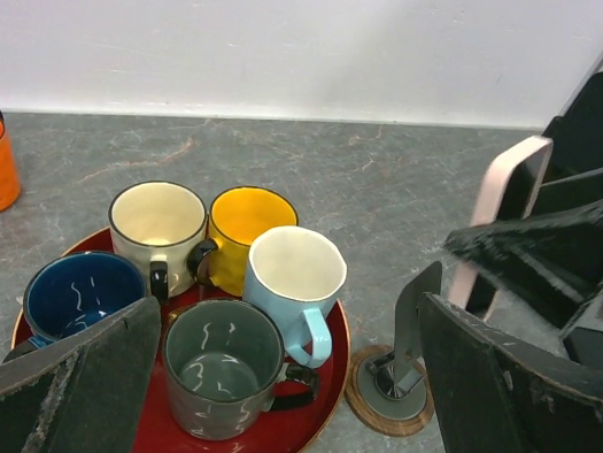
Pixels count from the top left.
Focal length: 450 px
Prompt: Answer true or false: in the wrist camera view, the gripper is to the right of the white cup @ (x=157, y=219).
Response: true

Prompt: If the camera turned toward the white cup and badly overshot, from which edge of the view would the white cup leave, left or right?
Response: right

